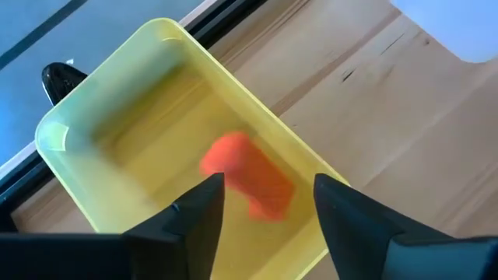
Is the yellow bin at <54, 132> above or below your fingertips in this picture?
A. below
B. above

B

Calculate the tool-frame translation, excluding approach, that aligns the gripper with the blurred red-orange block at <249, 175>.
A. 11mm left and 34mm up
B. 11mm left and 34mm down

B

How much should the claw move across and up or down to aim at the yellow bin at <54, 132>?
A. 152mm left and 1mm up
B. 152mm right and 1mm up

A

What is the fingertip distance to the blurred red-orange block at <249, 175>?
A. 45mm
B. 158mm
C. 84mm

C

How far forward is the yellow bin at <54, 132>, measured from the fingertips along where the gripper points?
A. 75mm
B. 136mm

A

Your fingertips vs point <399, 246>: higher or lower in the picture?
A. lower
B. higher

B

